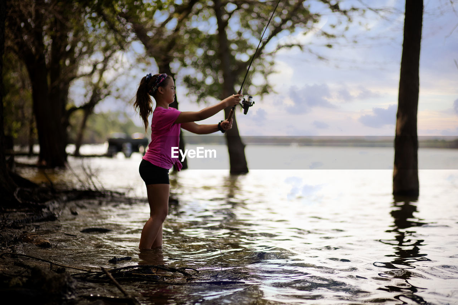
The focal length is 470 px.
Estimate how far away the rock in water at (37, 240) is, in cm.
537.5
